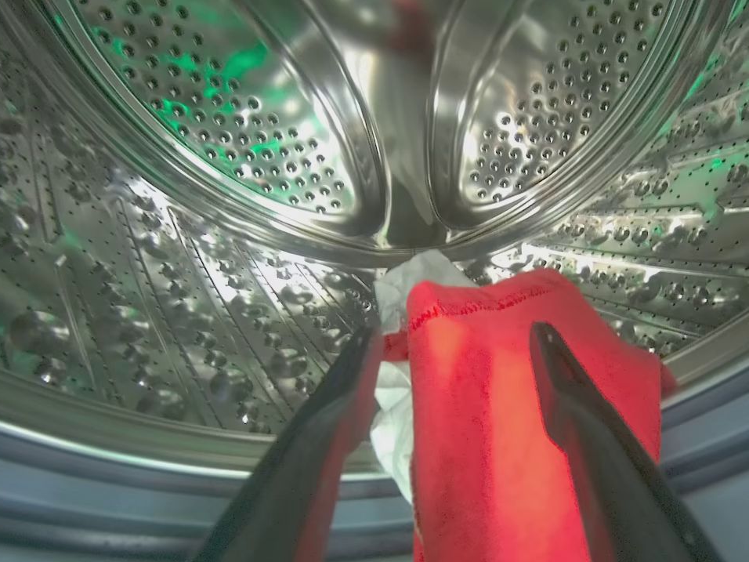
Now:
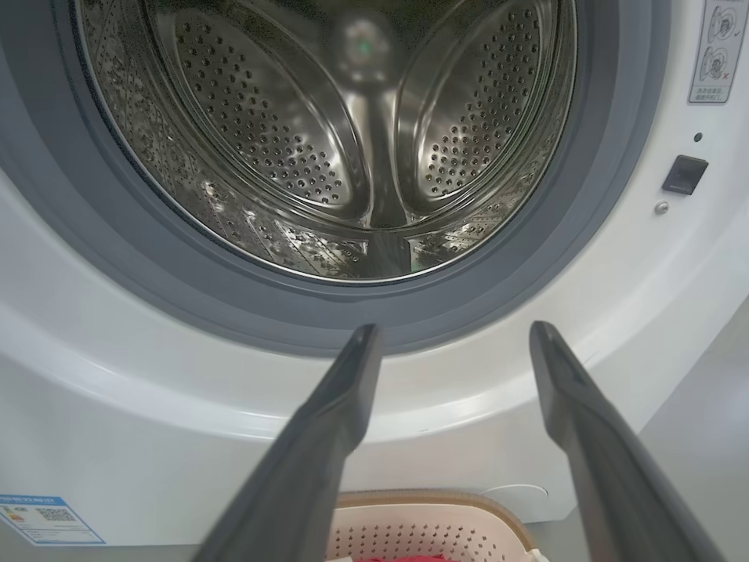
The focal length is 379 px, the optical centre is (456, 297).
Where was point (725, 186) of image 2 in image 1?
out of view
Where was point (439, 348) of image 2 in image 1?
out of view
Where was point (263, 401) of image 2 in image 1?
out of view
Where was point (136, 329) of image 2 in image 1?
out of view
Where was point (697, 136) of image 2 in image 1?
out of view
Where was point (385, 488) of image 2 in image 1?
out of view
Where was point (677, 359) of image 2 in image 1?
out of view
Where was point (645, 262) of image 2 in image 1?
out of view
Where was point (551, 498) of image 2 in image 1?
out of view
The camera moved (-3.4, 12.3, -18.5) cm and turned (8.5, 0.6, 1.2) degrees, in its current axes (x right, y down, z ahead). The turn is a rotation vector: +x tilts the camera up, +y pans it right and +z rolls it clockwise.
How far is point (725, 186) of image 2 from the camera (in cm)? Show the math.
In image 1: out of view, so can't triangulate
Estimated depth ≈ 22.5 cm
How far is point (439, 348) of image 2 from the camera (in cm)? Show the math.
In image 1: out of view, so can't triangulate
Estimated depth ≈ 28.6 cm
